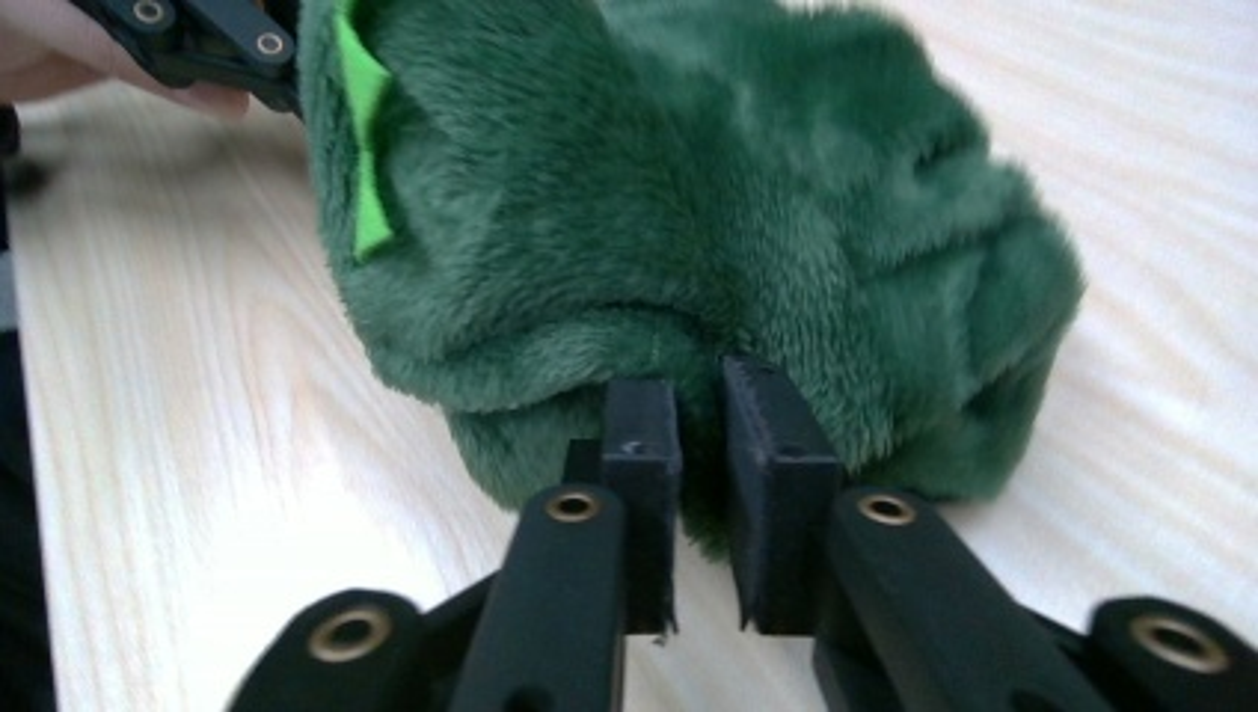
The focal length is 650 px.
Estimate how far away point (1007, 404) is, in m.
0.106
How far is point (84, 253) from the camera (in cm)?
22.5
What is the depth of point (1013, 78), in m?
0.210
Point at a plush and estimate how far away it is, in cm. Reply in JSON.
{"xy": [713, 223], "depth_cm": 9.5}
